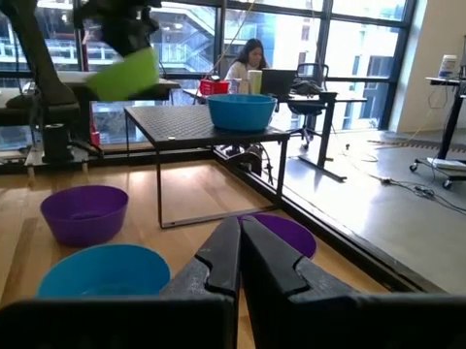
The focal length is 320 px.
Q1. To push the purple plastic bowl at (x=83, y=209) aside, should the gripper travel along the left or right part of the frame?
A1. Left.

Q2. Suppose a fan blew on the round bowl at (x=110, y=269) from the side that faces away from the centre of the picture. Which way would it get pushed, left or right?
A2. Right.

